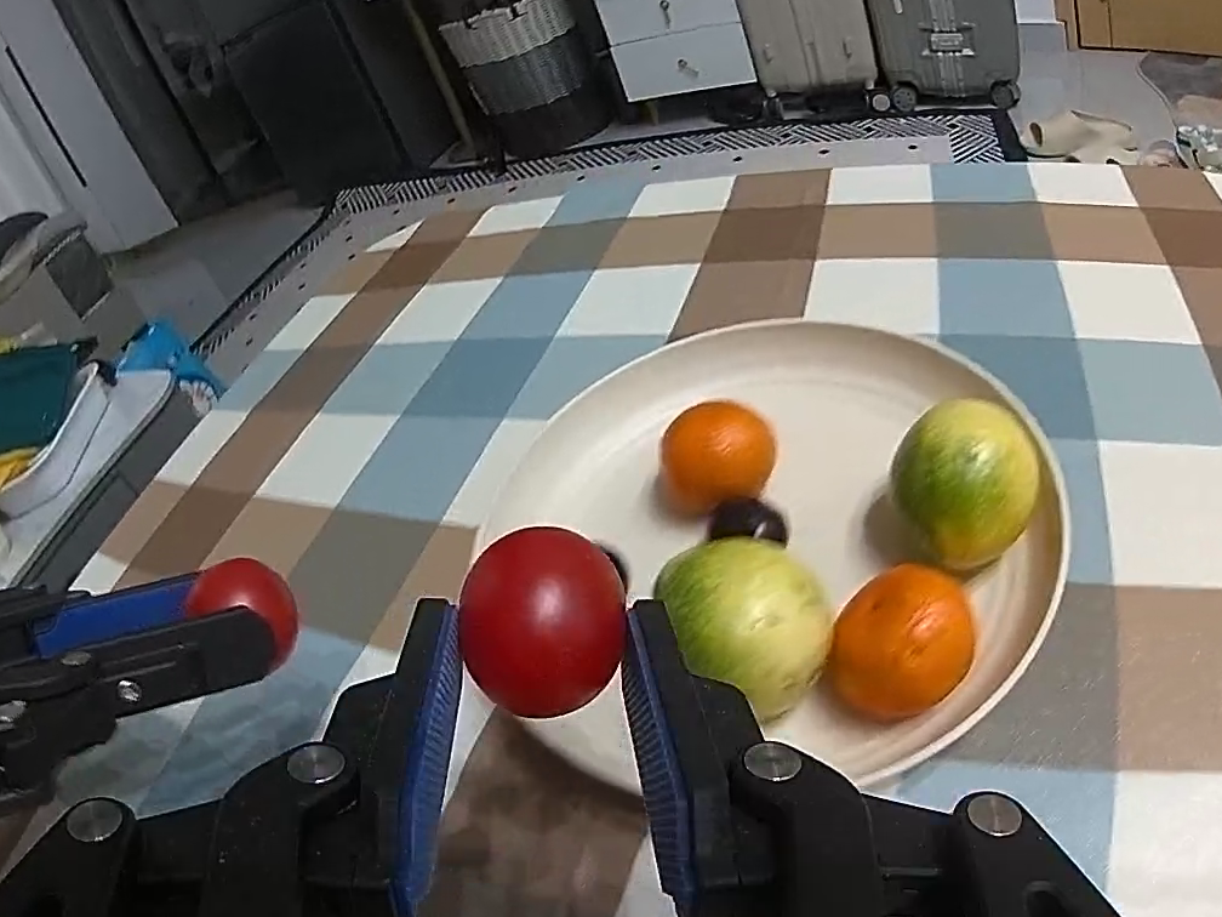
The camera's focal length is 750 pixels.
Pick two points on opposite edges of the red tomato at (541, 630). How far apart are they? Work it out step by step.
Actual size ~ 3.2 cm
Edge pixels: (541, 528), (541, 717)
Apparent size = 717 - 528 = 189 px
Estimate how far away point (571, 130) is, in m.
1.882
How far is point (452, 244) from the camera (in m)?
0.534
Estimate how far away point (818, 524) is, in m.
0.241
